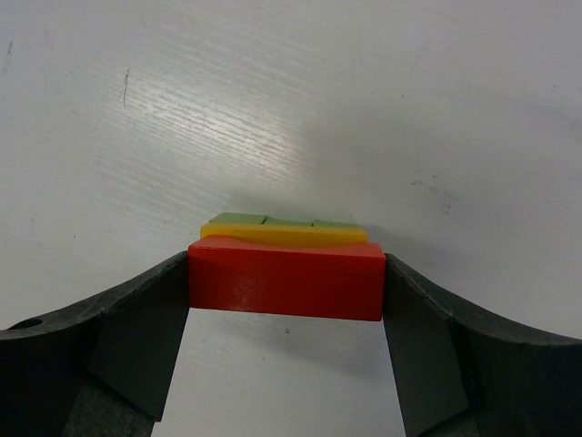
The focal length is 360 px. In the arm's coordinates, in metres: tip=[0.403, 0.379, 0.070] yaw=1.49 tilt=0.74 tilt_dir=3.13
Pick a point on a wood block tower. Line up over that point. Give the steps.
Wood block tower: at (285, 273)
Going straight down, the gripper lands at: (285, 261)
Offset right in the picture ≈ 0.002 m
Offset up in the picture ≈ -0.001 m
Picture right, in the arm's axes = (cos(yaw), sin(yaw)) = (cos(1.49), sin(1.49)) = (0.081, 0.997)
Picture up, in the arm's axes = (-sin(yaw), cos(yaw)) = (-0.997, 0.081)
Move = offset right × picture right + offset up × picture up = 0.002 × (0.081, 0.997) + (-0.001) × (-0.997, 0.081) = (0.001, 0.002) m
Target = tip + move = (0.403, 0.379) + (0.001, 0.002) = (0.404, 0.381) m
Length of the move = √(0.001² + 0.002²) = 0.002 m
Lined up already (within 0.02 m)? 0.002 < 0.02, so yes
